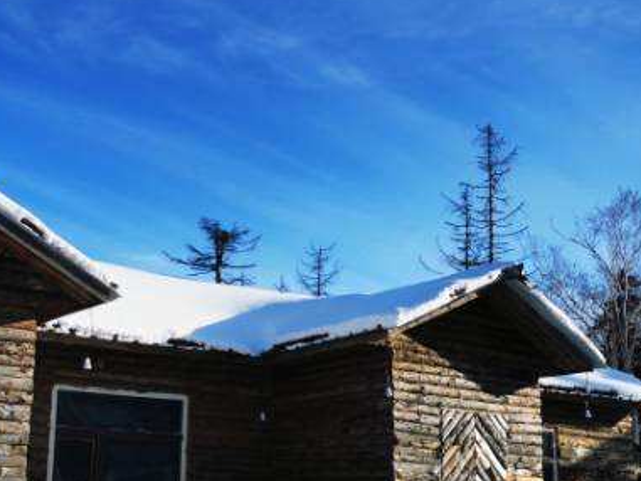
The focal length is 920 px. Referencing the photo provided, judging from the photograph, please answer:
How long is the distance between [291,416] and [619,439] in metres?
8.18

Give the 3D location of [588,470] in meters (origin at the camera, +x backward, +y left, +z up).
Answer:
(-17.68, -5.28, -4.54)

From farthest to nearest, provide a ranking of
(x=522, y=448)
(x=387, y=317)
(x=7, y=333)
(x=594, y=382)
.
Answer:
(x=594, y=382) > (x=522, y=448) > (x=387, y=317) > (x=7, y=333)

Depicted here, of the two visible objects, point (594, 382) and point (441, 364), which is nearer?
point (441, 364)

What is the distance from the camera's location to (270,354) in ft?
43.5

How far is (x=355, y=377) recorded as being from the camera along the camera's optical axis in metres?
12.9

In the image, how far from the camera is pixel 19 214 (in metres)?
8.91

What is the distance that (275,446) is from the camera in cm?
1393

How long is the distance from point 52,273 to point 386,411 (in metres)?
5.08

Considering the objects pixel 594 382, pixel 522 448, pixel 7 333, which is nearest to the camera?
pixel 7 333

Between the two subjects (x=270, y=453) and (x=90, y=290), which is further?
(x=270, y=453)

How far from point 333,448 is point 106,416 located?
10.6 ft

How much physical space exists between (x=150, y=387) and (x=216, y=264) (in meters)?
26.2

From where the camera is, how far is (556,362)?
14519 mm

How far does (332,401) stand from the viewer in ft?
43.5

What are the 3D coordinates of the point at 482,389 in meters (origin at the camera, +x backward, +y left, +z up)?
(-13.58, -2.43, -2.25)

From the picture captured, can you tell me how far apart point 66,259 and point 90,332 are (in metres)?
2.87

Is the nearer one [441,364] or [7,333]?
[7,333]

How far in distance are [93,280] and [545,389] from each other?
10.3 metres

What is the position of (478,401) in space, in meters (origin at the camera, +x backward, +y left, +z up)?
(-13.48, -2.36, -2.41)

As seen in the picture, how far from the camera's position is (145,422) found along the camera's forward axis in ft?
42.5

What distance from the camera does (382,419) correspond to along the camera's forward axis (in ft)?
40.6

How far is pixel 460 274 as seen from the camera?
1318 cm
